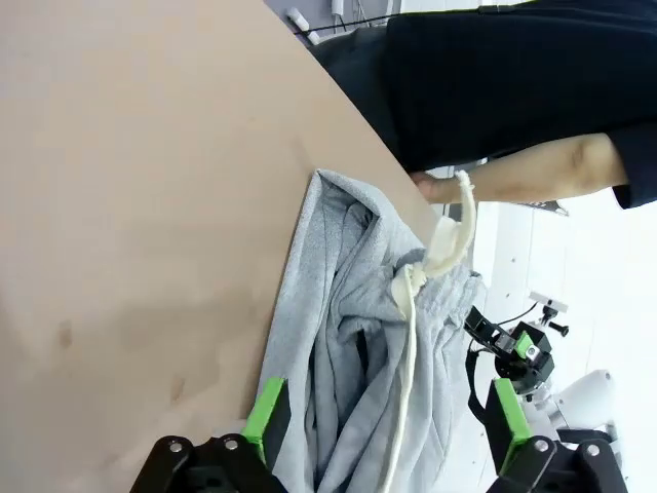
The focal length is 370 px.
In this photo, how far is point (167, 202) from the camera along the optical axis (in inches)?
5.16

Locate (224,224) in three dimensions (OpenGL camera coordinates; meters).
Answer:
(-0.045, 0.011, -0.157)

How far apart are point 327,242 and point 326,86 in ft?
0.32

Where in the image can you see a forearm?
(524, 175)

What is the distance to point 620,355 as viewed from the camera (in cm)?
136.8

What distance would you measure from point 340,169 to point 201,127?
0.11 meters

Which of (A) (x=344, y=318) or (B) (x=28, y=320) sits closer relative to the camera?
(B) (x=28, y=320)

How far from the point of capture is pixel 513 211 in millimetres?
1729

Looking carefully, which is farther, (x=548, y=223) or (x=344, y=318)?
(x=548, y=223)

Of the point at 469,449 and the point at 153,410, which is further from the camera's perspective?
the point at 469,449

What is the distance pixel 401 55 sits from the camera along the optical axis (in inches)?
19.96

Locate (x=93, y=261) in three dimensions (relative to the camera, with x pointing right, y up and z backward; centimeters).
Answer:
(-7.8, -0.4, -10.7)

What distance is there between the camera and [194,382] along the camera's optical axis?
0.15 metres

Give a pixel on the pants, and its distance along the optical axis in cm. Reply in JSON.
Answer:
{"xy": [343, 339], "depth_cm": 23.1}

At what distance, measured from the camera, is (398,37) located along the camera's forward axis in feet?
1.66

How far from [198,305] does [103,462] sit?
0.08m

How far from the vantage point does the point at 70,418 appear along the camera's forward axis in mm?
98

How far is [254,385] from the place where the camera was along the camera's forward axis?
18.5 centimetres

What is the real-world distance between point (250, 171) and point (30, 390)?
0.13 metres
